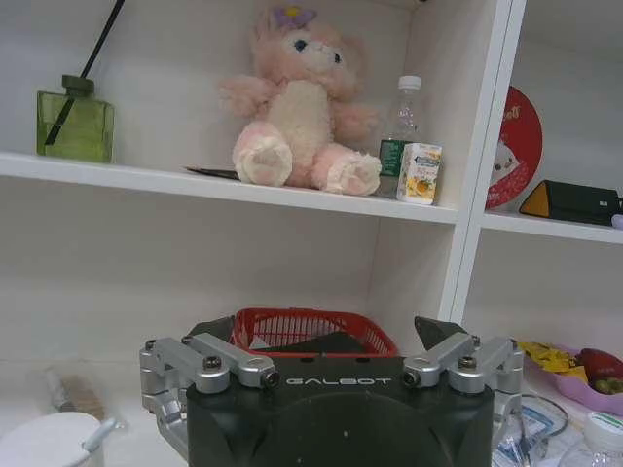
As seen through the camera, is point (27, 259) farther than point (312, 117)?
Yes

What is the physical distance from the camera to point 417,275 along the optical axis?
1.868ft

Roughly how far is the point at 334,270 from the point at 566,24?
1.889 feet

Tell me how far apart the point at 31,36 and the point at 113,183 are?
1.146 ft

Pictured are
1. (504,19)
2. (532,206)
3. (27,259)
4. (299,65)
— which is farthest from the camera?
(532,206)

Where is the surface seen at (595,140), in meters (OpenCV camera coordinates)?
(0.599, -0.200, 0.785)

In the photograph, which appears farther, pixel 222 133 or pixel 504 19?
pixel 222 133

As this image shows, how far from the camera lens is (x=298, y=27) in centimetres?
55.3

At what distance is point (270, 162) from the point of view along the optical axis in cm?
45.0

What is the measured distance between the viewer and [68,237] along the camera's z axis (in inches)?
24.12

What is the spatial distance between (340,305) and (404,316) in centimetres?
16.6

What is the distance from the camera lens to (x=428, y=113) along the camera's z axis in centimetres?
57.2

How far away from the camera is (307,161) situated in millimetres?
534

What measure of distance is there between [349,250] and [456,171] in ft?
0.899

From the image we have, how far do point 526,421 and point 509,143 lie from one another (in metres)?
0.456

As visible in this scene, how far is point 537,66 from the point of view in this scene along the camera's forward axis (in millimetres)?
724

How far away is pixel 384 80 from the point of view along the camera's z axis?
667mm

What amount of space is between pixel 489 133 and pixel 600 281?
629 mm

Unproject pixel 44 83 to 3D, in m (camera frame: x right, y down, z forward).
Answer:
(-0.393, -0.230, 0.565)

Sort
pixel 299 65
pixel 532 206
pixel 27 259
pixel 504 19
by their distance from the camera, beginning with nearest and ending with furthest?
1. pixel 504 19
2. pixel 299 65
3. pixel 27 259
4. pixel 532 206

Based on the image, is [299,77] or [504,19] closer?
[504,19]

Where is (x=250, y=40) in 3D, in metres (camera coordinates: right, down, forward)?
(-0.085, -0.296, 0.570)

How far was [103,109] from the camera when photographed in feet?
1.806
